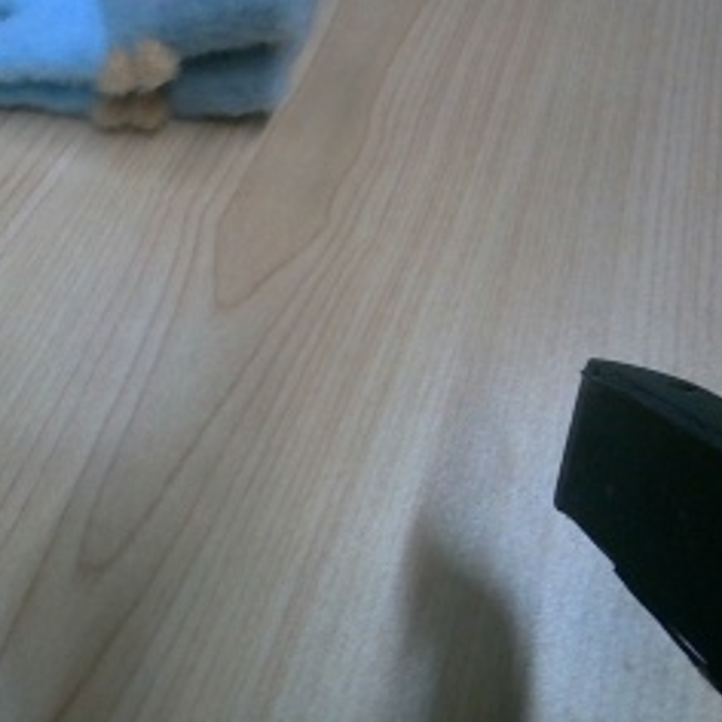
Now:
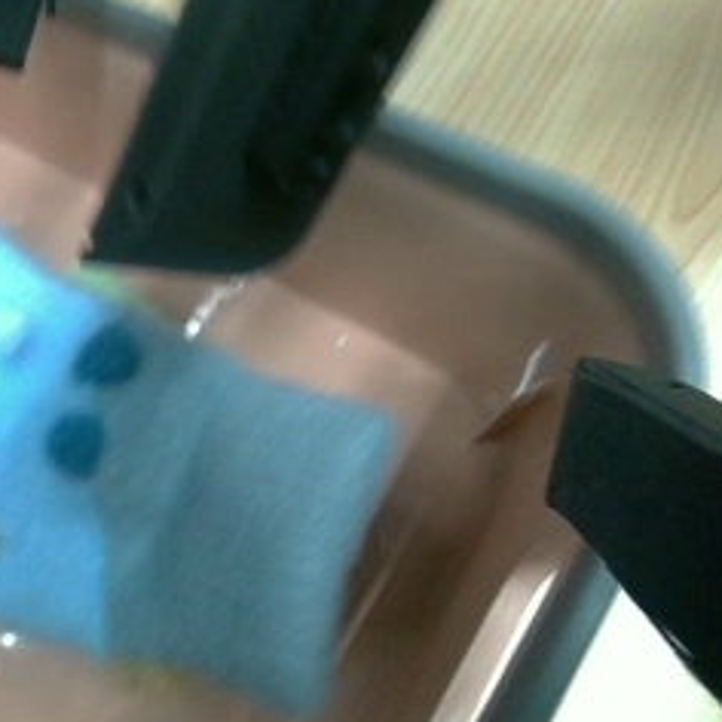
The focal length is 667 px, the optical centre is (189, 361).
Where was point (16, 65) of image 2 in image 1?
moved
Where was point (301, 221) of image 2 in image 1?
moved
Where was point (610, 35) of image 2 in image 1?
[39, 240]
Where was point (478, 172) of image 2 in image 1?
moved
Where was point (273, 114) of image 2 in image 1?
moved
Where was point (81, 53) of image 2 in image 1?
out of view
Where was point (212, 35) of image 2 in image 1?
moved
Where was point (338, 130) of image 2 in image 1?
moved
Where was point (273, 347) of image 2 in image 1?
out of view
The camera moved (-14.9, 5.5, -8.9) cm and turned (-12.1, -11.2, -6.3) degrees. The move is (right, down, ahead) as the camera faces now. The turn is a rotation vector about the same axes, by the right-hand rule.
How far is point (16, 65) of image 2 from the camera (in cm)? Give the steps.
Match in image 1: it moved, so can't triangulate
Depth by eye ≈ 13.1 cm
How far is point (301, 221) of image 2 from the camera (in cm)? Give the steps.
Match in image 1: it moved, so can't triangulate
Depth by eye ≈ 7.6 cm
